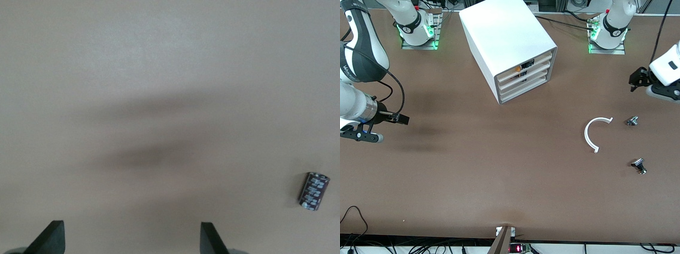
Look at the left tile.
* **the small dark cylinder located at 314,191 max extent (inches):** 2.6
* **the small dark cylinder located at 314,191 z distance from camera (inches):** 15.4
